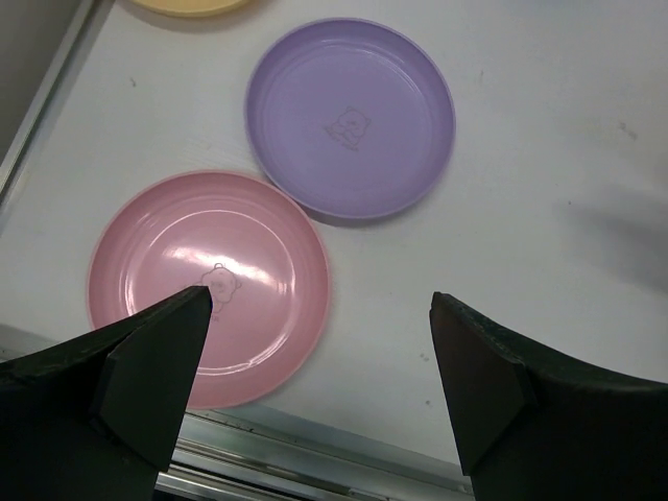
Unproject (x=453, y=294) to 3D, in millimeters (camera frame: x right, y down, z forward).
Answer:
(114, 39, 390)

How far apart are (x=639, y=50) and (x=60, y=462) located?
62.0 cm

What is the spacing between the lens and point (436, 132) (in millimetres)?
404

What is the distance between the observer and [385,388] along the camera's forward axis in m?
0.369

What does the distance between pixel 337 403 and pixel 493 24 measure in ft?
1.400

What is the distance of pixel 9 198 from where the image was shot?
0.353 m

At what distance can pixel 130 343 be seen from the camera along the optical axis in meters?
0.094

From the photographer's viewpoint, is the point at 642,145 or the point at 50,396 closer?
the point at 50,396

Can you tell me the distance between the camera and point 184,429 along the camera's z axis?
1.147ft

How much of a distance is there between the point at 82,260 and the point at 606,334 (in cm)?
49.8

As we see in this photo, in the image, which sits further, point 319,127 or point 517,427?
point 319,127

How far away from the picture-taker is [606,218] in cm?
42.5

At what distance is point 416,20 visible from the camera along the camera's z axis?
0.431 m

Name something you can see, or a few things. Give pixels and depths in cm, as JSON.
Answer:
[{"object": "metal rail", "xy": [261, 464], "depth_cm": 35.4}]

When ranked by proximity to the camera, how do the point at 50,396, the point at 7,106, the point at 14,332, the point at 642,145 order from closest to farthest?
the point at 50,396 → the point at 14,332 → the point at 7,106 → the point at 642,145

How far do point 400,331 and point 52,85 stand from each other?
40.4 cm

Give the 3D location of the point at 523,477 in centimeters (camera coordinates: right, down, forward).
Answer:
(3.6, 4.3, 7.8)

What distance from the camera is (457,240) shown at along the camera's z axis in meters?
0.399
